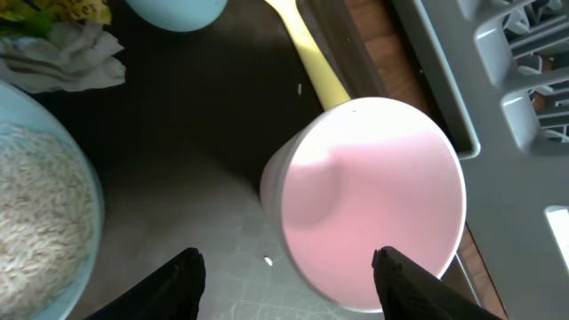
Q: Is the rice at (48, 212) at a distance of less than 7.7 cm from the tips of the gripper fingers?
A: no
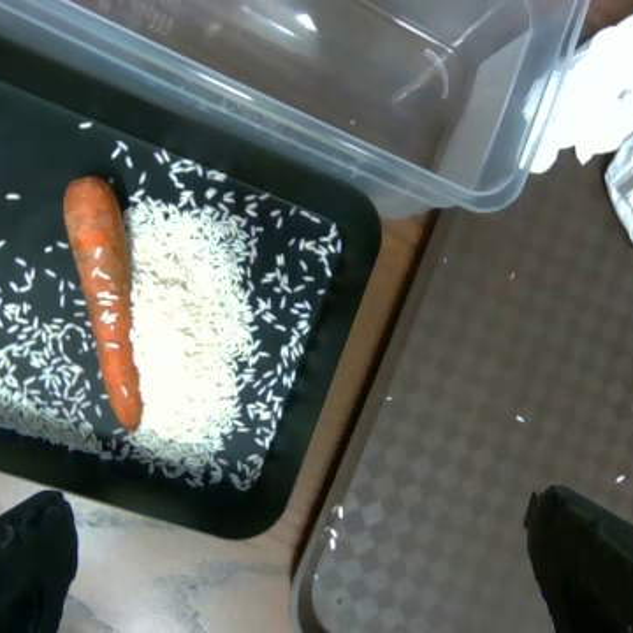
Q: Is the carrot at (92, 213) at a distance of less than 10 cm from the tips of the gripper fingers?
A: no
